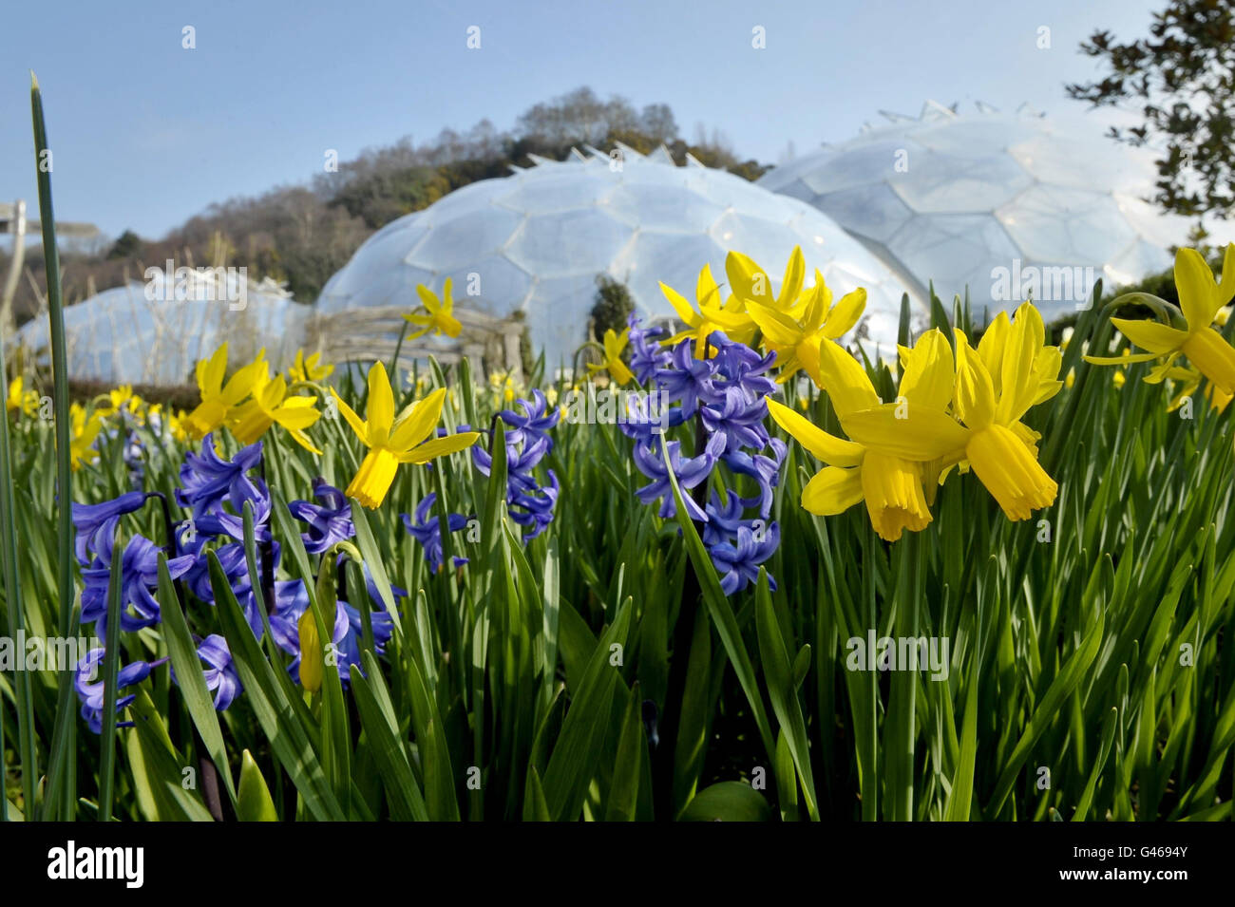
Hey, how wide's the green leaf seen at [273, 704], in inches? 0.5 inches
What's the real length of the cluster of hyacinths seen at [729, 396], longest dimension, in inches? 6.0 inches
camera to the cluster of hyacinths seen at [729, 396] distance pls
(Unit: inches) 18.5 inches
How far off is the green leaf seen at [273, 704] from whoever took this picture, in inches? 15.2 inches
